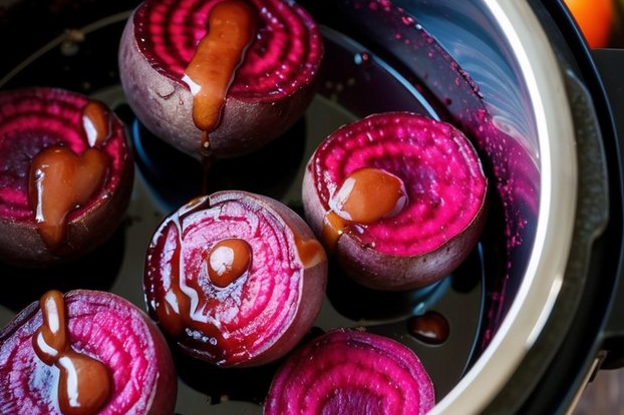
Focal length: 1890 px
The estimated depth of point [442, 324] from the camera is 63.7 centimetres.
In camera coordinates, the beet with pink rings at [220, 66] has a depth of 62.8 centimetres.
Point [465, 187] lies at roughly 62.5 centimetres from the camera.
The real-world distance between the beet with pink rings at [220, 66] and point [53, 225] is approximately 7.7 centimetres.
